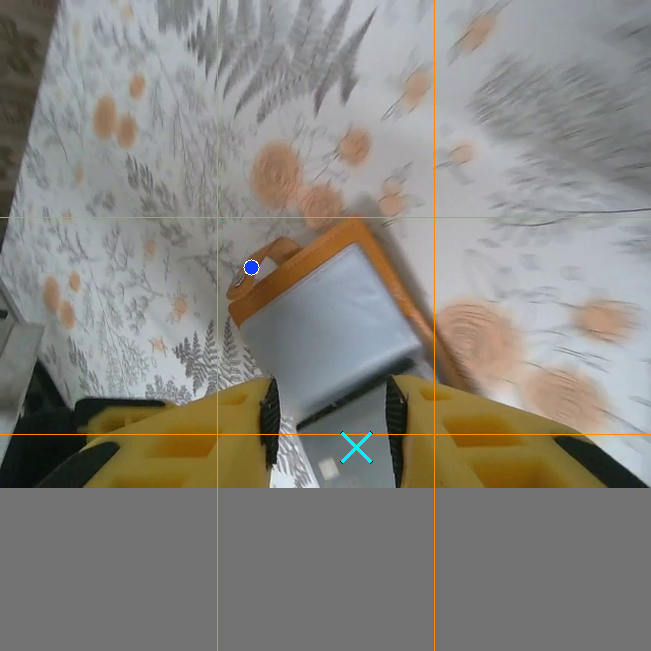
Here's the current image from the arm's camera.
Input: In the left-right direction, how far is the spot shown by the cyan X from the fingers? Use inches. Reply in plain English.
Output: Probably 0.5 inches to the right.
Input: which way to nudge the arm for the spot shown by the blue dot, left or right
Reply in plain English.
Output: Confirmed: left.
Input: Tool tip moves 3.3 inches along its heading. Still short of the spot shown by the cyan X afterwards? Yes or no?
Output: No
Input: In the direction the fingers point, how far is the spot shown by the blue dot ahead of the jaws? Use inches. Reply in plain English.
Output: Something like 5.7 inches.
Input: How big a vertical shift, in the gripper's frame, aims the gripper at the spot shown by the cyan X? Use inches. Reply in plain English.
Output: Target offset 4.1 inches down.
